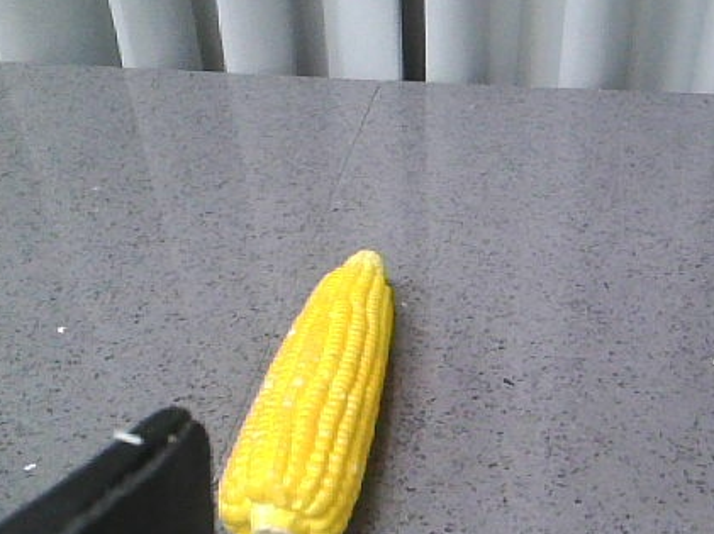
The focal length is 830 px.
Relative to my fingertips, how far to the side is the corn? 0.068 metres to the left.
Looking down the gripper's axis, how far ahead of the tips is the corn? Approximately 0.155 metres.
